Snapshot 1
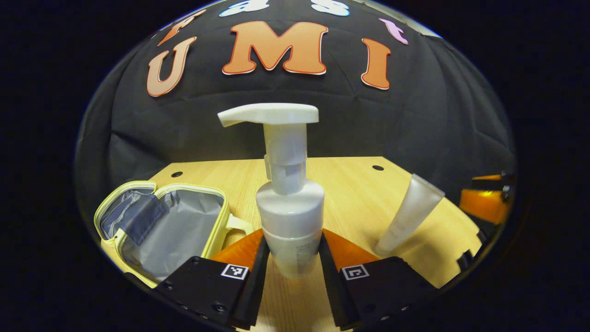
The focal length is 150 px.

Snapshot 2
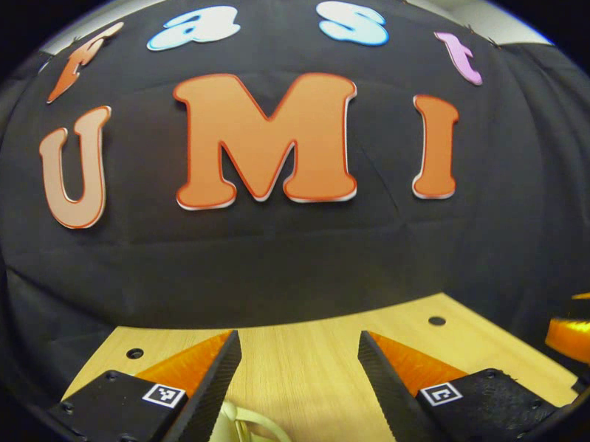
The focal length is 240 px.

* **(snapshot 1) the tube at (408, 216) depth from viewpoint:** 127mm
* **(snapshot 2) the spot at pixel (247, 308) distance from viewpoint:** 436mm
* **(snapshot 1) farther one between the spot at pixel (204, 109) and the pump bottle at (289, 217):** the spot at pixel (204, 109)
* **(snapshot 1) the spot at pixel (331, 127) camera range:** 512mm
